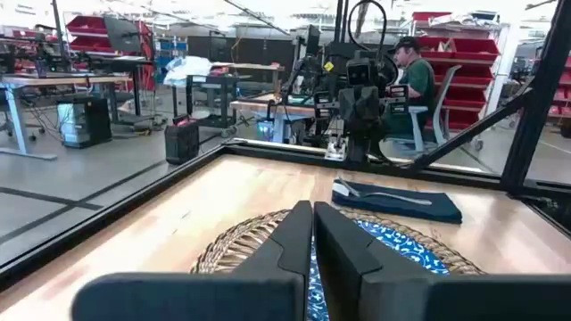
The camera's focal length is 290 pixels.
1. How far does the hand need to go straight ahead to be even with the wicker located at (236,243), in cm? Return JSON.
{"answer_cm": 25.1}
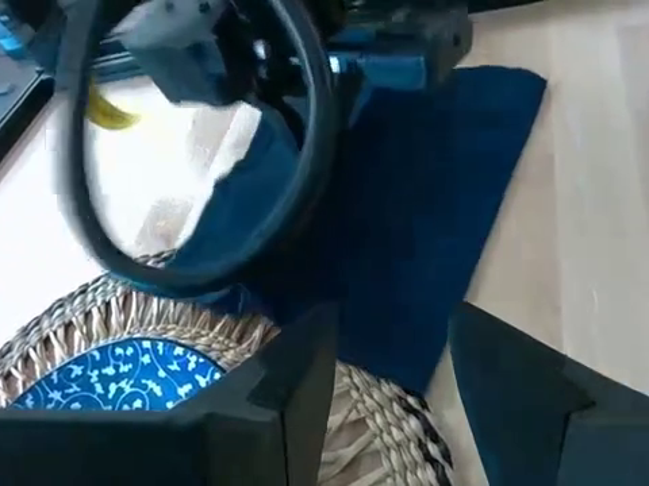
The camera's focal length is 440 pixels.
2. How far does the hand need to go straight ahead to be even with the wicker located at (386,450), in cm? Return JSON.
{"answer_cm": 6.3}
